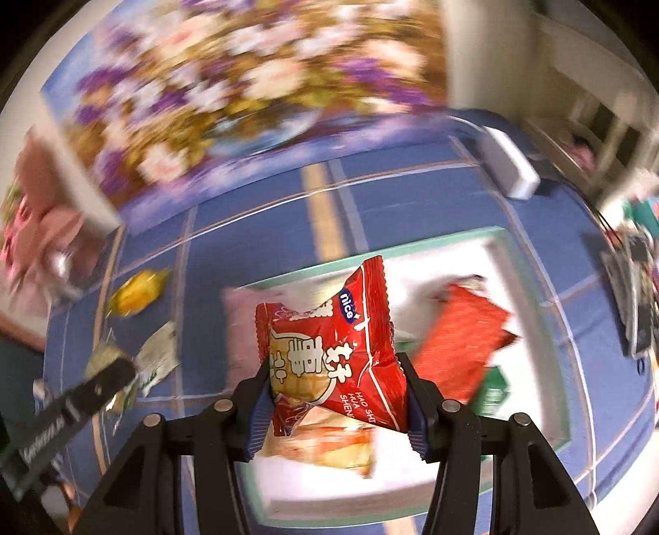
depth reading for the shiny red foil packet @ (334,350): 86 mm
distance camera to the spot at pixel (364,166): 319 mm
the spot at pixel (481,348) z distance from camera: 164 mm
